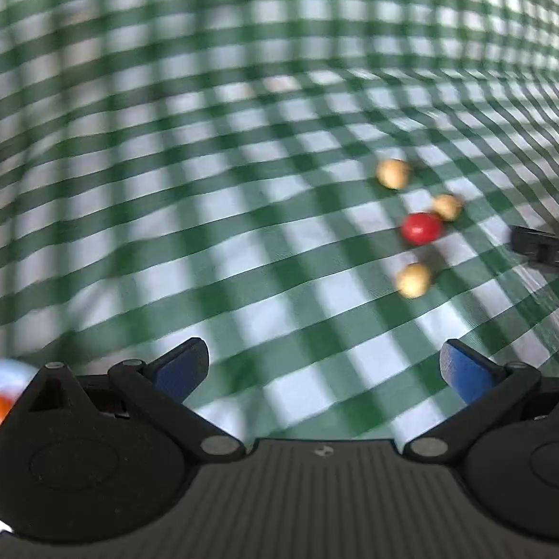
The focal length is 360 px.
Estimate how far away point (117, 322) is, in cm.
21.4
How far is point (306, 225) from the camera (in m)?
0.29
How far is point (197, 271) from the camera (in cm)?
24.7
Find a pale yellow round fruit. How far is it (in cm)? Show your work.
Location: (393, 173)
Edge pixels: (376, 171), (409, 176)
Apparent size = √((409 − 376)² + (176 − 171)²) = 33 px
Real size ≈ 3.2 cm
Distance = focal length × real size ÷ apparent size = 360 × 3.2 ÷ 33 = 34.9 cm
